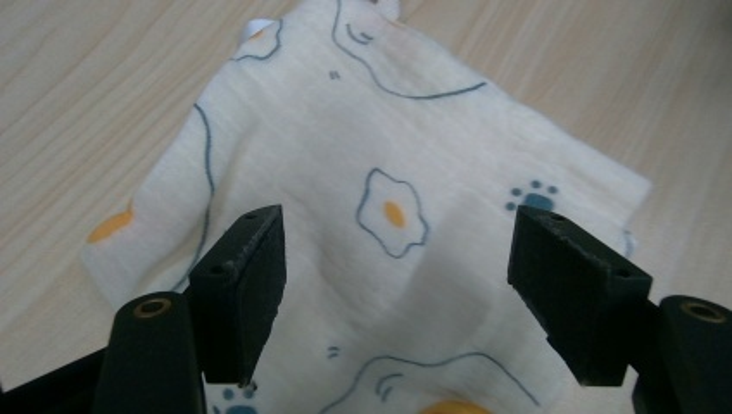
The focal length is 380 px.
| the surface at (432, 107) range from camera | 14.2cm |
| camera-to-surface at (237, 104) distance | 13.3cm |
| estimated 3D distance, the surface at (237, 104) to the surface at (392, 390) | 11.2cm |
